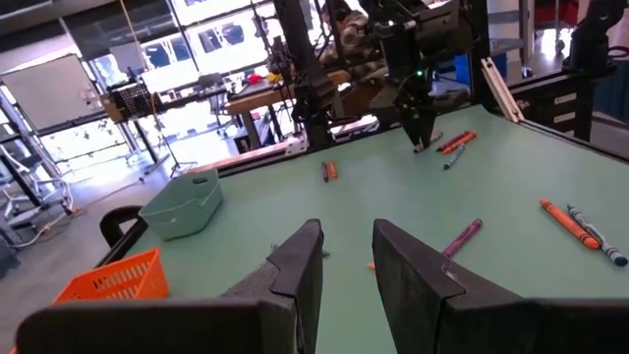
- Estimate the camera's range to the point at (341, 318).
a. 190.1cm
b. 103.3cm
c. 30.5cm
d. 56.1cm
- c.
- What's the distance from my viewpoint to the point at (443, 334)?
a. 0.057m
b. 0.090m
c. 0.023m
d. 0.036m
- a.
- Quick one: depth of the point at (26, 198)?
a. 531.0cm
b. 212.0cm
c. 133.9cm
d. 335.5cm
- d.
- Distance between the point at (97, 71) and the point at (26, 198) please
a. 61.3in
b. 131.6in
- a.
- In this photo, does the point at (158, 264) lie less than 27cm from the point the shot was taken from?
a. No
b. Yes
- a.
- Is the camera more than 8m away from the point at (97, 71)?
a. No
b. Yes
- a.
